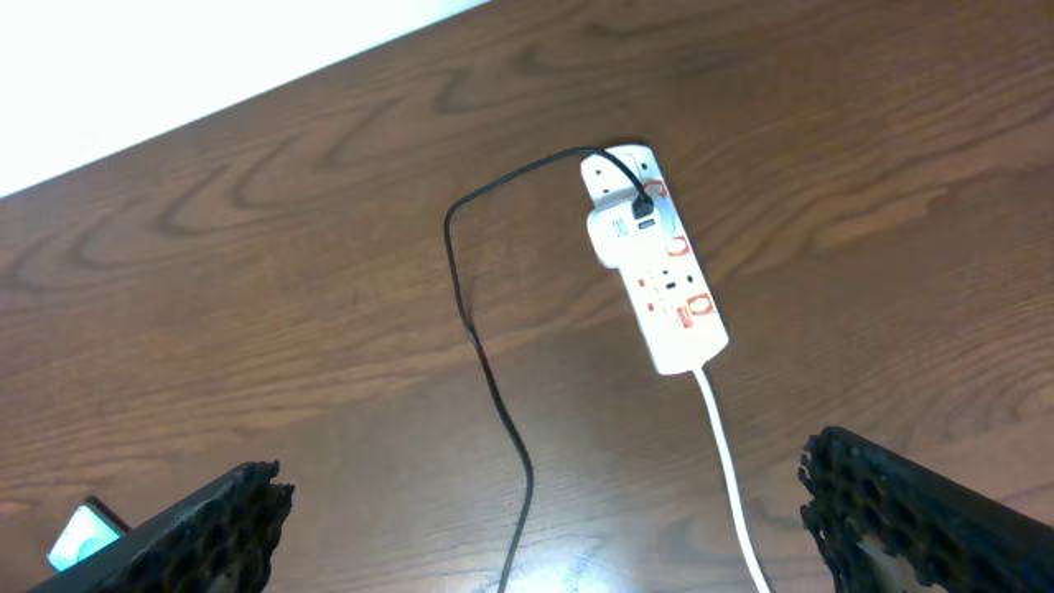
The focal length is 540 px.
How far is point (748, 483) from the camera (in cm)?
44.9
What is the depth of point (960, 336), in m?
0.441
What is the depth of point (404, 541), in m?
0.487
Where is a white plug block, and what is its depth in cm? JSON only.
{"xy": [649, 252], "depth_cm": 45.7}
